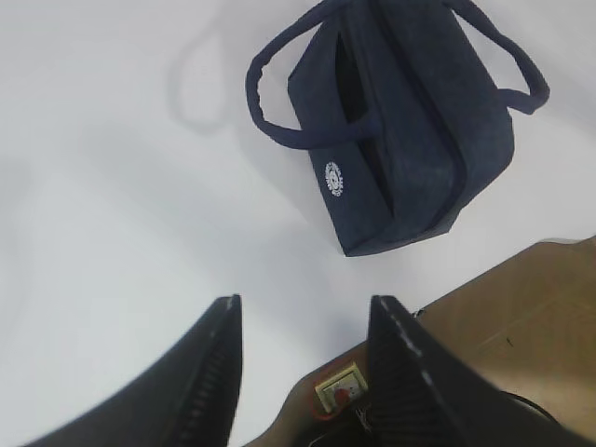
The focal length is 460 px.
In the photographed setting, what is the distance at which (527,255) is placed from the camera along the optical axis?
0.546 m

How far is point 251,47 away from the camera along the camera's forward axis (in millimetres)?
566

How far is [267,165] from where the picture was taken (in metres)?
0.523

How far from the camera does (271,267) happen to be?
487 millimetres

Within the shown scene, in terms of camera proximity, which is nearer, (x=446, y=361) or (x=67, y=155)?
(x=446, y=361)

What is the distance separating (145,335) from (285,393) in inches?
5.81

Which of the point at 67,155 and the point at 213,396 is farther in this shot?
the point at 67,155

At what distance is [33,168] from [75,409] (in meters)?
0.246

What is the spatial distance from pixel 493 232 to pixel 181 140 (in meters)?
0.371

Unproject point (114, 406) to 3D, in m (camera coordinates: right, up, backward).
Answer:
(-0.028, -0.030, -0.070)

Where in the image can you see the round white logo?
(334, 180)

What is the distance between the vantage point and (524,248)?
528 mm

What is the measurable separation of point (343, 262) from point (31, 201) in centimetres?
33.0

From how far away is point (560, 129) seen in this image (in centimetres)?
58.7

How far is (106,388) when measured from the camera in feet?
1.414

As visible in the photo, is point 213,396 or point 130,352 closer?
point 213,396

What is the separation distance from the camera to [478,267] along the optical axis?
513mm

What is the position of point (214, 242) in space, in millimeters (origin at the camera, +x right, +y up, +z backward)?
(-89, -37, -488)
